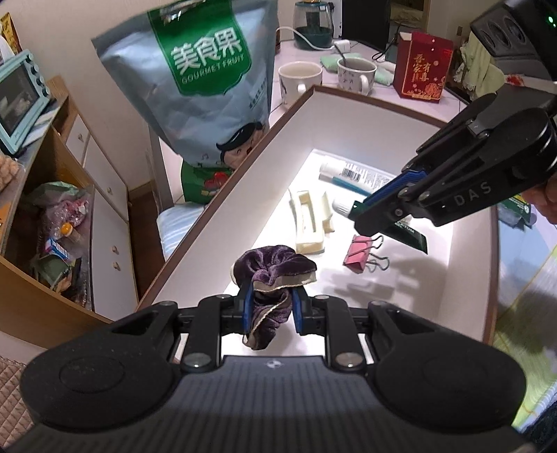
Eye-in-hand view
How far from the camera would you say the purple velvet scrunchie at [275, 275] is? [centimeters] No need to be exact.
Around 13 cm

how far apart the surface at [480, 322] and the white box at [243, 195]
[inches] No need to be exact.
Around 9 in

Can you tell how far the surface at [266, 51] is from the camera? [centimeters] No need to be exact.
Around 25 cm

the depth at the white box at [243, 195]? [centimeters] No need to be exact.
Around 25 cm

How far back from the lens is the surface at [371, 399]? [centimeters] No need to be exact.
Around 4 cm

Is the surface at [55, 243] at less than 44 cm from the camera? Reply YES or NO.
NO

